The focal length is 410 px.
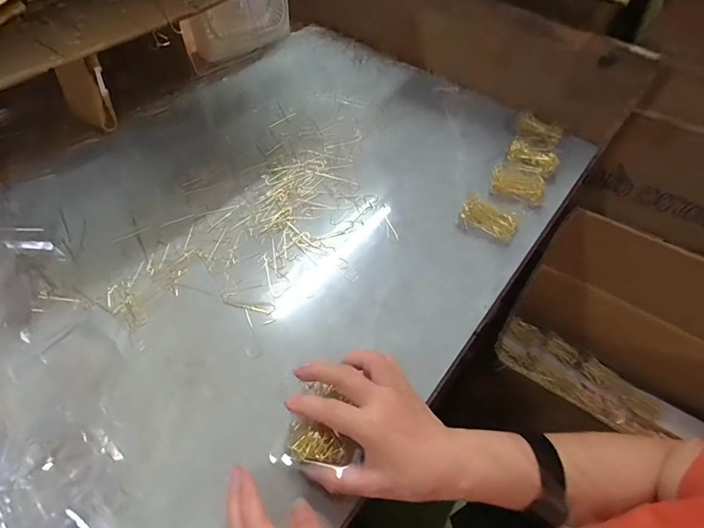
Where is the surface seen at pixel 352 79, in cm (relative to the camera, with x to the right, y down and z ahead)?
(0.2, -33.6, 74.1)

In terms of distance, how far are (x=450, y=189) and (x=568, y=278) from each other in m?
0.388

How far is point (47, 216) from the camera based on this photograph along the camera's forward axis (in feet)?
1.673

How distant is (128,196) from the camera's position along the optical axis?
537 millimetres

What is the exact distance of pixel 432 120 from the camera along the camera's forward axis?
69.1cm

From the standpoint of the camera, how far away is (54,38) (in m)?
0.399

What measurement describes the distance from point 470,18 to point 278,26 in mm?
375

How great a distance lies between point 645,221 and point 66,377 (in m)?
0.914

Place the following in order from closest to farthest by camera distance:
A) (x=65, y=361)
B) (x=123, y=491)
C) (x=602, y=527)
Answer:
(x=602, y=527)
(x=123, y=491)
(x=65, y=361)

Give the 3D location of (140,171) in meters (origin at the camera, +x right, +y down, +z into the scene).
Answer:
(-0.292, -0.128, 0.562)

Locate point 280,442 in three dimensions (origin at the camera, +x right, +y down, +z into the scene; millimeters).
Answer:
(-65, 162, 369)

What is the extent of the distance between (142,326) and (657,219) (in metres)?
0.842

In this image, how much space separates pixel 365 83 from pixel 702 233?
0.639 m

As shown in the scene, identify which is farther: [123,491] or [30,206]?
[30,206]

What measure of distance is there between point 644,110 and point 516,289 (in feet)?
1.080

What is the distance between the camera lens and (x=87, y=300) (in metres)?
0.443

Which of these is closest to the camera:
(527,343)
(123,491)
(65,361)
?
(123,491)

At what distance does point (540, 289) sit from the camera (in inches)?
33.20

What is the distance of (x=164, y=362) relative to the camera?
0.405 meters

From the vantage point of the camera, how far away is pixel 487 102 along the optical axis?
70.5 centimetres

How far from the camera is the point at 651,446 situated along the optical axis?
33.8 cm

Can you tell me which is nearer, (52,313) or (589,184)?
(52,313)

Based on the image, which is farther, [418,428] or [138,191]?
[138,191]
